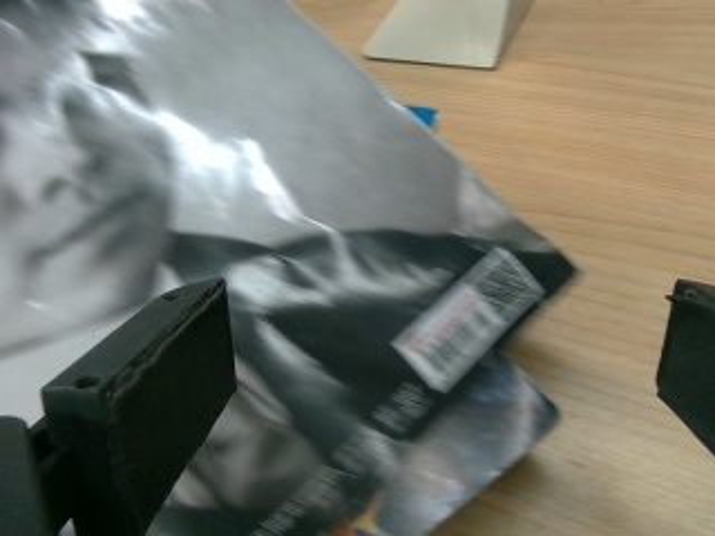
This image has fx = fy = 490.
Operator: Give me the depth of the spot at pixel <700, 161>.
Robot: It's roughly 18.2 centimetres from the lens.
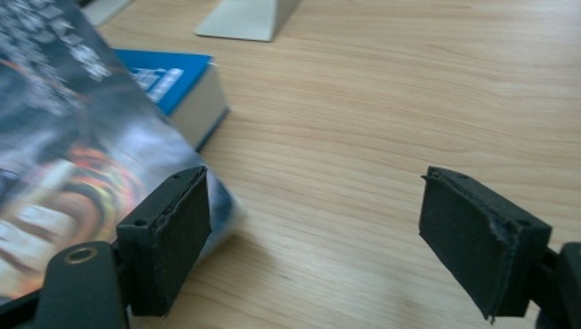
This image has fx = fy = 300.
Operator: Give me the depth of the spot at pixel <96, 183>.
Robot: It's roughly 12.2 centimetres from the lens.
